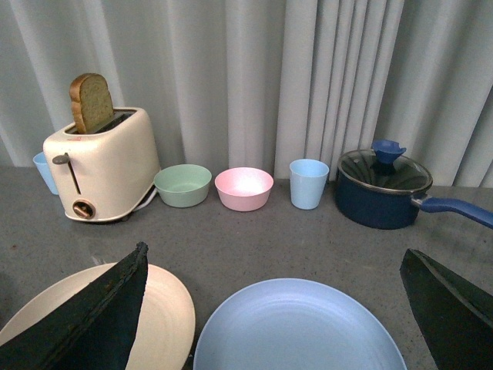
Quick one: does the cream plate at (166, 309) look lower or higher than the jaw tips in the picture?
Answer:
In the picture, the cream plate at (166, 309) appears lower than the jaw tips.
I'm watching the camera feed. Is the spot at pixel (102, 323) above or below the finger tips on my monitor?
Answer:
The spot at pixel (102, 323) appears below the finger tips in the image.
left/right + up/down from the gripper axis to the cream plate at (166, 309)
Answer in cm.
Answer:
To line the gripper up with the cream plate at (166, 309) in its own frame, it should move 11.3cm to the left and 26.4cm down.
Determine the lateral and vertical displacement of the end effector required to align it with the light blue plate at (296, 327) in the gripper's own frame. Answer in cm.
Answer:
The gripper should go 5.5cm to the right and 27.4cm down.
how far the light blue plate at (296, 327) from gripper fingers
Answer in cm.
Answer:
Around 32.7cm to the light blue plate at (296, 327).
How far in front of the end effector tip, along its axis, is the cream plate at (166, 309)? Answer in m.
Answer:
Estimated 0.189m.
